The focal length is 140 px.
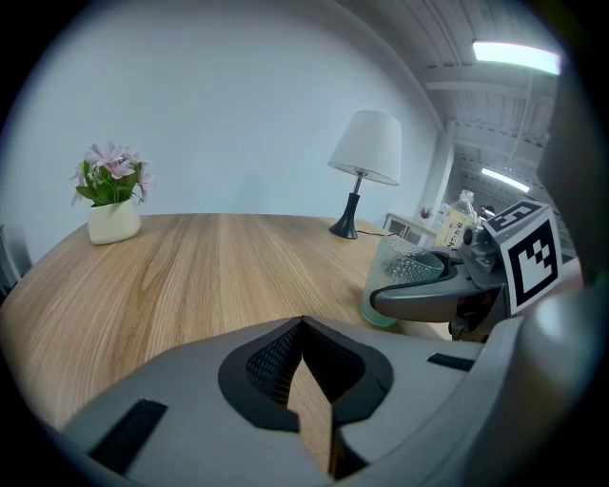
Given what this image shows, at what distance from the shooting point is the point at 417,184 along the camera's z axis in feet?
5.85

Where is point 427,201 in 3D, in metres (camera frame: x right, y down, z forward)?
(2.257, -0.724, 2.076)

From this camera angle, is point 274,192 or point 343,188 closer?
point 274,192

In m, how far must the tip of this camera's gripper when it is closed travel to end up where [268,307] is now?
0.09

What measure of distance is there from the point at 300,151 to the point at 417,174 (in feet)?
6.24

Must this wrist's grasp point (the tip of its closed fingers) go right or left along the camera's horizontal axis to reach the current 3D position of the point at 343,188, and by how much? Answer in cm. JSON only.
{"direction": "right", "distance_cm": 36.4}

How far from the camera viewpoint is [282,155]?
898 millimetres

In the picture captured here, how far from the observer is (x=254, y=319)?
6.08 inches

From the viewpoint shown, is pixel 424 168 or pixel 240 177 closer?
pixel 240 177

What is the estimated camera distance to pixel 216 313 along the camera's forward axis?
5.79 inches

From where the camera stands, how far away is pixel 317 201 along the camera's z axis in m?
1.17

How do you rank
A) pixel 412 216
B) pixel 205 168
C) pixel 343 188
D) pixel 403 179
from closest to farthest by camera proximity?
pixel 205 168 < pixel 343 188 < pixel 403 179 < pixel 412 216

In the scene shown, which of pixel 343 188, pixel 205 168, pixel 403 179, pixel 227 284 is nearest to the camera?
pixel 227 284

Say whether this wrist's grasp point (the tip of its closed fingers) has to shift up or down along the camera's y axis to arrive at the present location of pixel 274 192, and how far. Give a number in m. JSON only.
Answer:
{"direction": "up", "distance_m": 0.399}

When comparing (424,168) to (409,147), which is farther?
(424,168)

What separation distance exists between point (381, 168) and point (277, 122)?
2.830ft

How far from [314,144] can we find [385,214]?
4.187 ft

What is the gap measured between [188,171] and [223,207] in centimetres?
31.4

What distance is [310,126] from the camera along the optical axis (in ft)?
2.90

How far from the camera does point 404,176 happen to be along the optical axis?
157.0cm

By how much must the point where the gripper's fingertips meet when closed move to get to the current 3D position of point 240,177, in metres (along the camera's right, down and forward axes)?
(-0.412, -0.464, 0.730)

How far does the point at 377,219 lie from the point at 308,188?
1.03 meters

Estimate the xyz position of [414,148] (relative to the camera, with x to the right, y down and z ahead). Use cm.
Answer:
(150.0, -124.6, 145.1)

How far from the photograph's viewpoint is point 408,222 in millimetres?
1688

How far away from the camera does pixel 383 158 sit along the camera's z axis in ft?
0.97

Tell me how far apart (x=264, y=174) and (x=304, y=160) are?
0.32 meters

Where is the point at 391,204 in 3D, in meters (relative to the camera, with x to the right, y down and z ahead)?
(1.140, -0.478, 1.654)
